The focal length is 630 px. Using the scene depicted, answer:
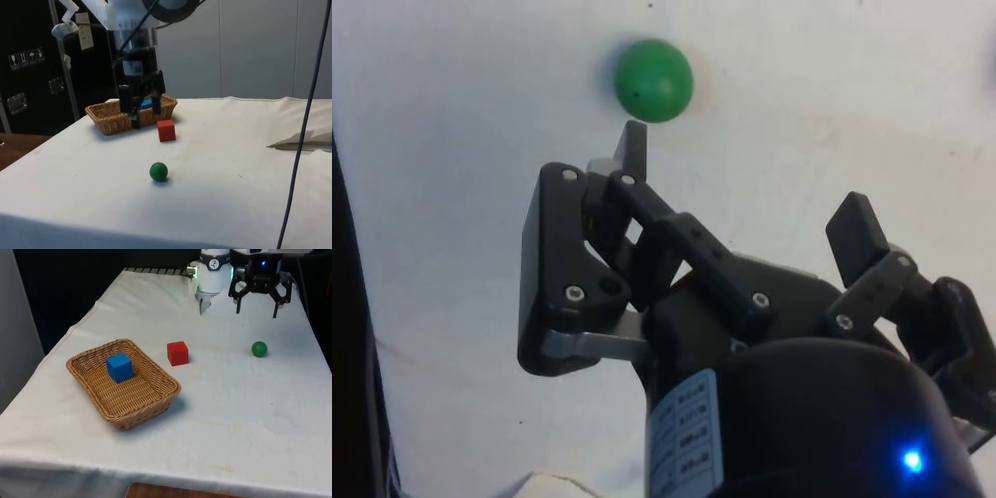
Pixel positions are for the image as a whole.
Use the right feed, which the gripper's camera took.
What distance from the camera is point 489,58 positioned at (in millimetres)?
362

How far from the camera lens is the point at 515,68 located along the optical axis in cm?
36.6

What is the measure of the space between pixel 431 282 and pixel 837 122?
311mm

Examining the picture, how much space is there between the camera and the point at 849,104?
0.386m

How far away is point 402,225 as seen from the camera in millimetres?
440

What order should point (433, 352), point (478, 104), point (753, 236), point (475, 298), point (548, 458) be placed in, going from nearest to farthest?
1. point (478, 104)
2. point (753, 236)
3. point (475, 298)
4. point (433, 352)
5. point (548, 458)

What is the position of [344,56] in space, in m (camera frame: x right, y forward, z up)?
(-0.182, 0.359, 0.115)

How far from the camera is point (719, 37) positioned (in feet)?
1.167

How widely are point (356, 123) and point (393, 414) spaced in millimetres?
306

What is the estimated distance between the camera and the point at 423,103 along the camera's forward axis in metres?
0.379

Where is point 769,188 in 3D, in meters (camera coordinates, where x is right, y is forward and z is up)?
(0.070, 0.425, 0.049)

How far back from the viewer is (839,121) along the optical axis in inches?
15.47

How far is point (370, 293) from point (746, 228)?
0.288 metres

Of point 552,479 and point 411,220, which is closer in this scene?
point 411,220

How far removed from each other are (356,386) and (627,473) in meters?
0.275

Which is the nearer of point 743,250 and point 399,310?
point 743,250

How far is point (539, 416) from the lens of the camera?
1.939ft
